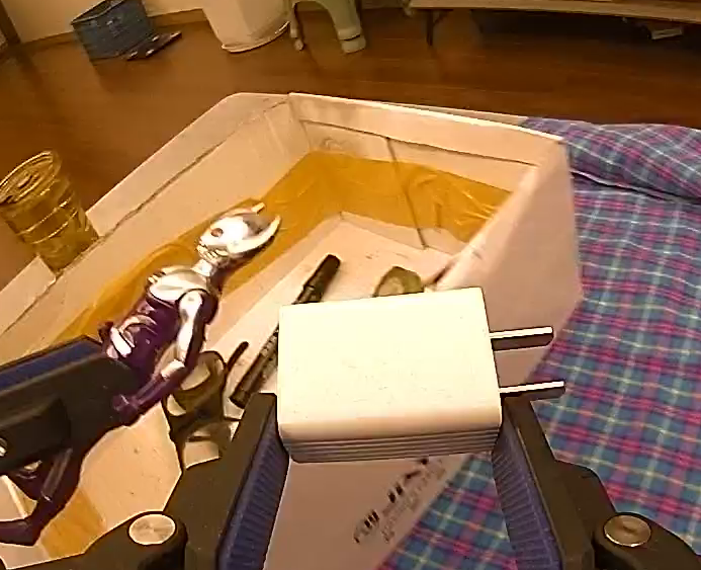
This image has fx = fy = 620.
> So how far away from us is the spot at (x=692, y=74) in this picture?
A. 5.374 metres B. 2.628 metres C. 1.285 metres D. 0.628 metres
C
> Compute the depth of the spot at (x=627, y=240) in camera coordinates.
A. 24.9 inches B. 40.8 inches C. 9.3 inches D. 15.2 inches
D
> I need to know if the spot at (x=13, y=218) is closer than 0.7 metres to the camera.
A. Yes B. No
A
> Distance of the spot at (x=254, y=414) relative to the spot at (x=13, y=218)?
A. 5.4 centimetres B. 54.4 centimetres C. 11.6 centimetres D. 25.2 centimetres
B
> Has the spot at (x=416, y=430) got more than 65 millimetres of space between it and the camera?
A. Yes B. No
A
